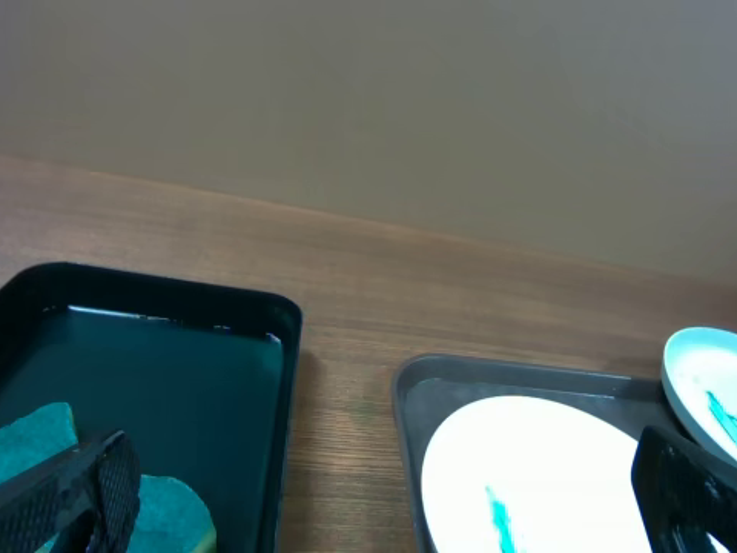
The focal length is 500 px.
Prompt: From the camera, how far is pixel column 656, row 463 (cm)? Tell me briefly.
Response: The z-distance from the camera to pixel column 656, row 463 is 8.6 cm.

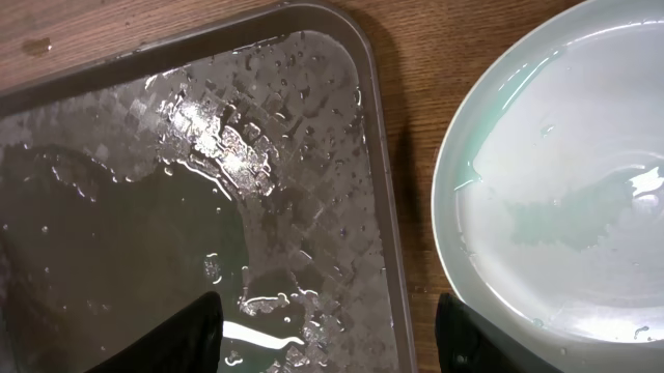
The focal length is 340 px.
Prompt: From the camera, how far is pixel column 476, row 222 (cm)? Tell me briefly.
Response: The z-distance from the camera to pixel column 476, row 222 is 18.5 cm.

